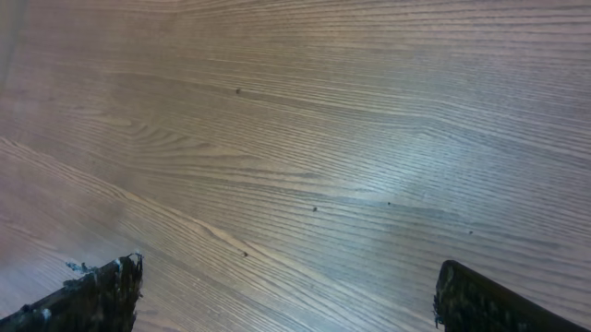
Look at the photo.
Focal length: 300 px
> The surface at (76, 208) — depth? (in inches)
~23 in.
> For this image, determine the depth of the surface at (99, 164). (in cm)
~57 cm.
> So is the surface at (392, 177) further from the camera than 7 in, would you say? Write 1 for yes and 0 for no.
1
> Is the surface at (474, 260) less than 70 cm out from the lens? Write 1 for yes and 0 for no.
1
